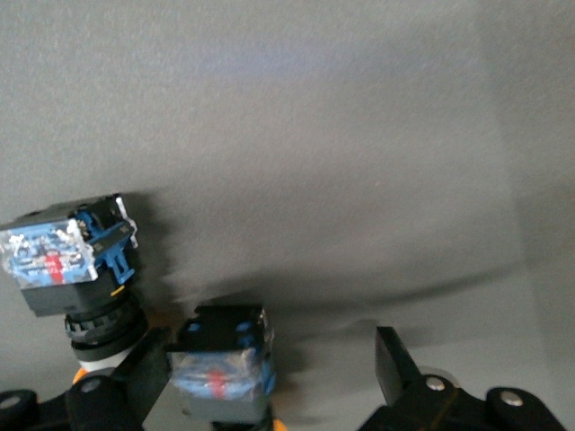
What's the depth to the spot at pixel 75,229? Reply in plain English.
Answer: The distance between the lens and the spot at pixel 75,229 is 11.9 cm.
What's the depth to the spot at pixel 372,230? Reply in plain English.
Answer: The distance between the lens and the spot at pixel 372,230 is 13.7 cm.
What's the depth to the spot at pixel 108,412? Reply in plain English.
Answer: The distance between the lens and the spot at pixel 108,412 is 8.6 cm.
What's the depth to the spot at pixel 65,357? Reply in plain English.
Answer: The distance between the lens and the spot at pixel 65,357 is 18.2 cm.
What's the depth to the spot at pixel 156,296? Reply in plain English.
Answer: The distance between the lens and the spot at pixel 156,296 is 16.0 cm.
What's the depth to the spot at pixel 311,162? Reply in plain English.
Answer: The distance between the lens and the spot at pixel 311,162 is 12.9 cm.
